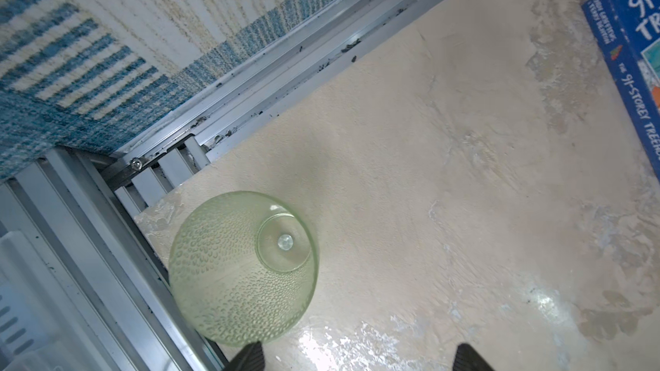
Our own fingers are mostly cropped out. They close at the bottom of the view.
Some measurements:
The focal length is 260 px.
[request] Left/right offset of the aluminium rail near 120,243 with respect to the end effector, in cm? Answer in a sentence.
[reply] The TCP must translate sideways to align with the aluminium rail near 120,243, by 20.6 centimetres left.
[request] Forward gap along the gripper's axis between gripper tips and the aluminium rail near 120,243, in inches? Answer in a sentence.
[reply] The along-axis distance from the fingertips to the aluminium rail near 120,243 works out to 5.3 inches.
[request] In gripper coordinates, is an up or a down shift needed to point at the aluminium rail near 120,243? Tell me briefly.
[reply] Move the gripper down.
